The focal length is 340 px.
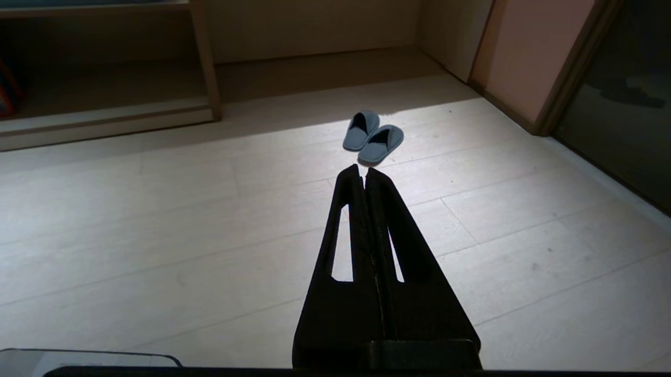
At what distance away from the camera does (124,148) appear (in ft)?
3.90

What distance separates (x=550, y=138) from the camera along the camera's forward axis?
137.7 centimetres

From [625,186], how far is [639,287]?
45.0cm

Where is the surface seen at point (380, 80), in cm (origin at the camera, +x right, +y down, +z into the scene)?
(21.1, -53.9, 168.0)

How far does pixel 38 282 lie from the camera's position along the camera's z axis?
79.5cm

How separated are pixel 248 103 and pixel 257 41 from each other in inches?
18.16

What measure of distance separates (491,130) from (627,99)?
0.43 meters

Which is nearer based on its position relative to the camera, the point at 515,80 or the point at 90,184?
the point at 90,184

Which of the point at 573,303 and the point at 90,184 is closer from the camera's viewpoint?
the point at 573,303

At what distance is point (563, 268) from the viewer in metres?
0.91

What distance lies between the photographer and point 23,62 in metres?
1.38

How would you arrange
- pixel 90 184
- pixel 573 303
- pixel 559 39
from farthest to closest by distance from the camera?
pixel 559 39 → pixel 90 184 → pixel 573 303

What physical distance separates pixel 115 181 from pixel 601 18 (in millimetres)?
1638

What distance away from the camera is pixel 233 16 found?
159.6 cm

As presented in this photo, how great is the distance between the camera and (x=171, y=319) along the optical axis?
2.461ft

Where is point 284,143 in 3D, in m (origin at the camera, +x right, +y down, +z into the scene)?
(-0.200, -0.172, 1.261)

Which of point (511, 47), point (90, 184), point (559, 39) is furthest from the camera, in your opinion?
point (511, 47)

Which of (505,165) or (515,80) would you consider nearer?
(505,165)

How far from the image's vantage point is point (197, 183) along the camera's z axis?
3.550 feet

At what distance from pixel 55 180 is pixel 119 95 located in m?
0.42

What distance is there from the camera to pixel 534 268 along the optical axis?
90.3cm

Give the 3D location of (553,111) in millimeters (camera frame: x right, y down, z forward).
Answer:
(835, -304, 1306)

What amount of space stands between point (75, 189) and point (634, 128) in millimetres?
1792
